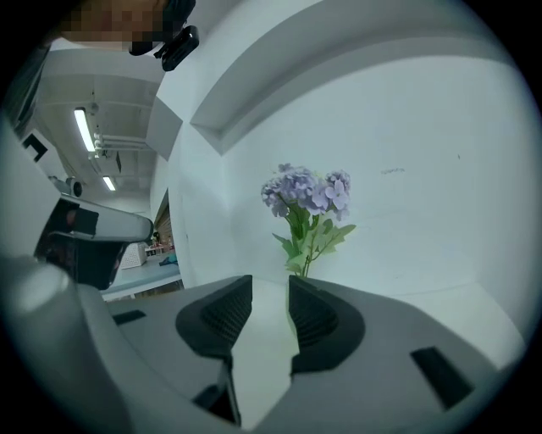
<question>Which one's further back, the point at [309, 110] or the flowers at [306, 191]?</question>
<answer>The point at [309, 110]</answer>
<question>How far back from the lens is the point at [265, 261]?</question>
<answer>16.9 in</answer>
<question>Who's farther from the camera here, the point at [373, 203] or the point at [228, 273]?</question>
<answer>The point at [228, 273]</answer>
<question>Compute the depth of the point at [198, 154] in camera coordinates.</question>
<answer>18.7 in</answer>
<question>what depth is the point at [179, 156] at</question>
<answer>17.3 in</answer>
